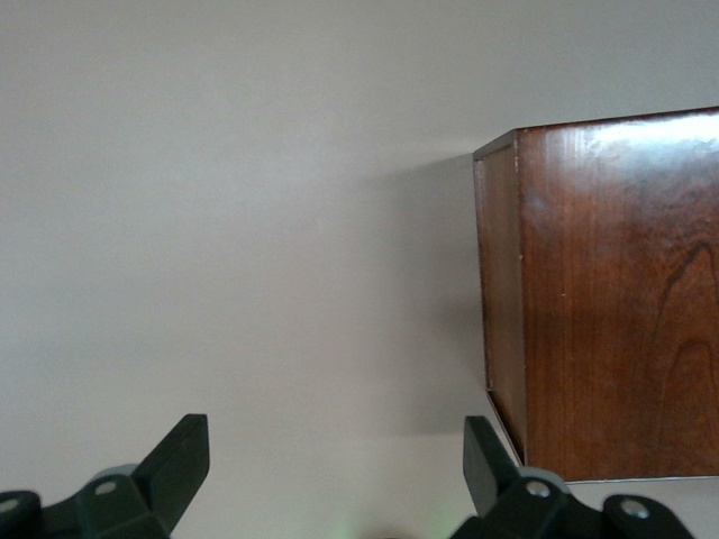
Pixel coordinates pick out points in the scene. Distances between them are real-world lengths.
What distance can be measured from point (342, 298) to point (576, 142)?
367 mm

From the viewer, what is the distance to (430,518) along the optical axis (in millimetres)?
680

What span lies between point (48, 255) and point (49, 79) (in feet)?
0.829

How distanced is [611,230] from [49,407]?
2.724ft

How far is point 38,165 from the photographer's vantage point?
0.630 m

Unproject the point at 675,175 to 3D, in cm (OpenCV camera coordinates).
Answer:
(26.8, -8.5, 37.0)

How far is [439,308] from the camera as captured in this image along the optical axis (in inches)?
24.43

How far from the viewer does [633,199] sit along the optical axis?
376 mm

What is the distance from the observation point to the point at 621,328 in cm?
39.6

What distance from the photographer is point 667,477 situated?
0.416m

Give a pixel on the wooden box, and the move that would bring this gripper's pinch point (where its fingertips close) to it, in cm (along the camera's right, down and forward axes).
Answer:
(607, 291), offset (23.1, -4.7, 22.7)

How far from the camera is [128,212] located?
0.633 meters

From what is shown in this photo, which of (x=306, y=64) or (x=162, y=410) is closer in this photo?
(x=306, y=64)

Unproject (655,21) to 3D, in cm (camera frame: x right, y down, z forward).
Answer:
(36.3, -31.3, 53.6)

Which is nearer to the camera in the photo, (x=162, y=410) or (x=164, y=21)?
(x=164, y=21)

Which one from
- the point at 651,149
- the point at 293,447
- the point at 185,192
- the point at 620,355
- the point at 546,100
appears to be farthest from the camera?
the point at 293,447

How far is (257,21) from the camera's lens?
0.573 metres

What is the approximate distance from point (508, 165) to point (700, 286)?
0.201 meters
